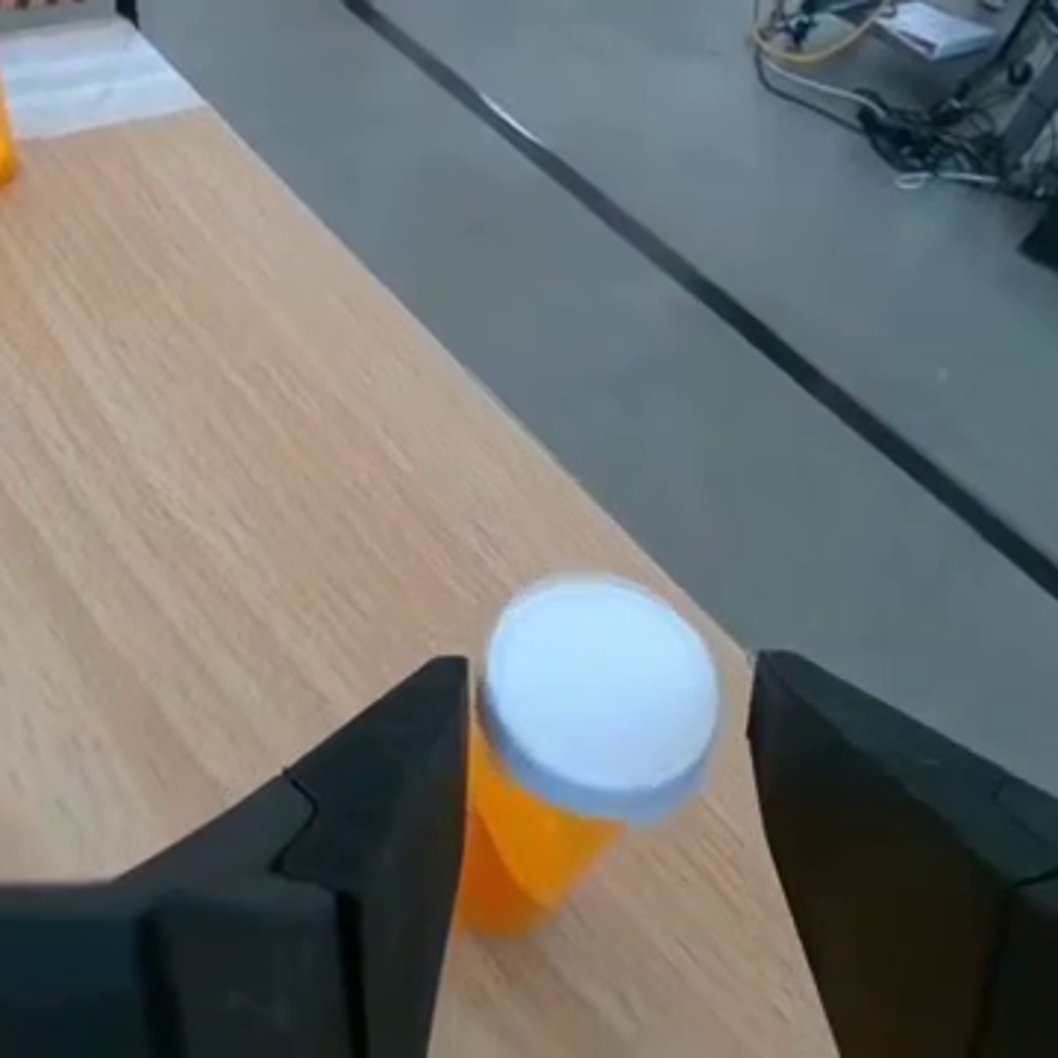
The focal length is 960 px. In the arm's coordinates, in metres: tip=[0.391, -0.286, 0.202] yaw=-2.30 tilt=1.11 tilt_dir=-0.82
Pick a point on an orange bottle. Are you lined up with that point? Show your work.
Orange bottle: pixel (556, 797)
Where the gripper would land, going straight down: (615, 698)
Gap right in the picture ~ -0.008 m
Gap up in the picture ~ -0.014 m
Picture right, in the arm's axes = (cos(yaw), sin(yaw)) = (cos(-2.30), sin(-2.30)) = (-0.666, -0.746)
Picture up, in the arm's axes = (-sin(yaw), cos(yaw)) = (0.746, -0.666)
Move = gap right * picture right + gap up * picture up = -0.008 * (-0.666, -0.746) + (-0.014) * (0.746, -0.666) = (-0.005, 0.015) m
New position = tip + move = (0.391, -0.286) + (-0.005, 0.015) = (0.386, -0.271) m
Length of the move = sqrt((-0.005)**2 + 0.015**2) = 0.016 m
Lined up (within 0.02 m)? 0.016 < 0.02, so yes
